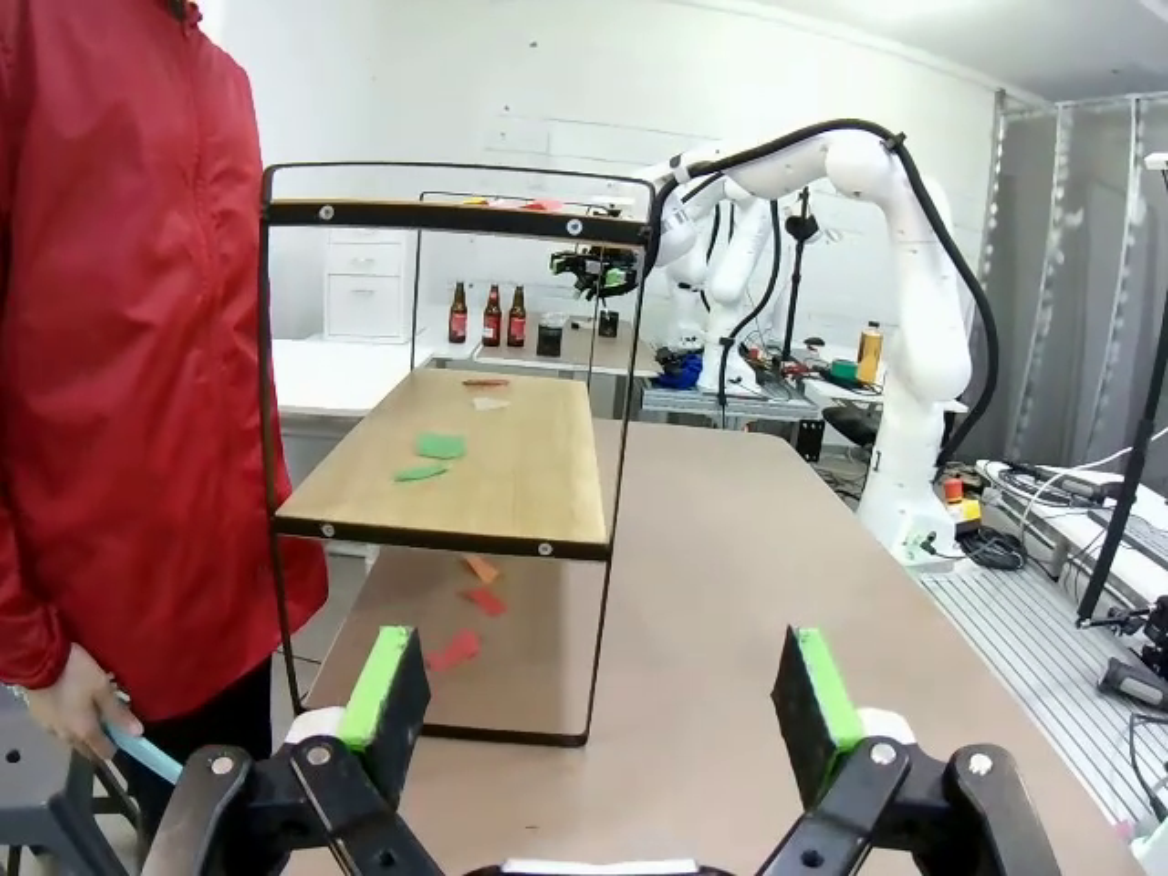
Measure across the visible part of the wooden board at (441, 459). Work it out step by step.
Actual span ≈ 19.8 cm
Endpoints: (332, 451), (598, 471)
Span in pixels = √((598 − 332)² + (471 − 451)²) = 267 px
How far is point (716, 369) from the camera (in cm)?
218.5
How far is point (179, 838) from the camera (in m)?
0.073
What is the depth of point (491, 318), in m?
2.202
